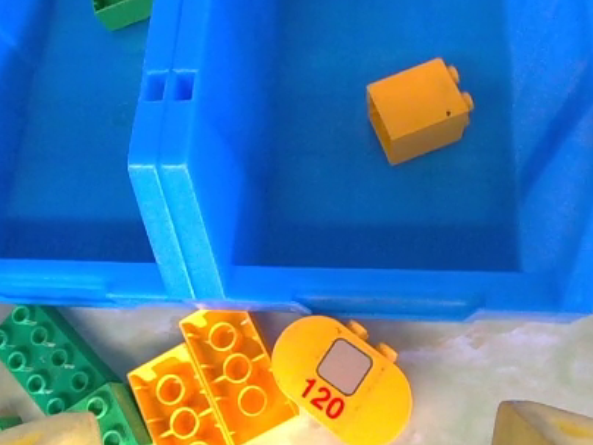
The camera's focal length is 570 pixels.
> In three-dimensional space, how far apart are the point at x=63, y=69 and the point at x=468, y=268? [mm]
About 264 mm
> So how far away from us is the point at x=94, y=12 in this picture? [mm]
About 356 mm
> Depth reading at the point at x=63, y=69? [mm]
About 347 mm
> What's the distance from my viewpoint to the point at x=527, y=38? [mm]
About 266 mm
